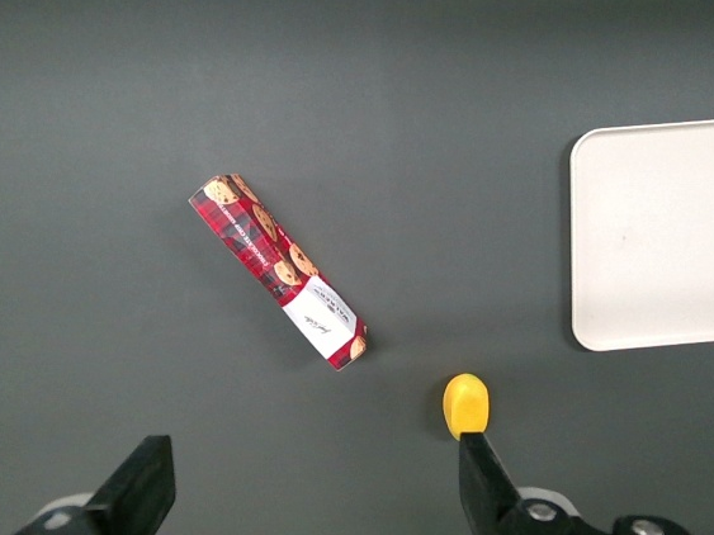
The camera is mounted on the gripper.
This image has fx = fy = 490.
the box @ <280, 271> distance from lens: 20 in
sensor-to-pixel <643, 511> distance: 25 in
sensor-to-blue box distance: no blue box in this image
distance from camera to the tray: 23 in
depth to pixel <293, 427>: 24 in
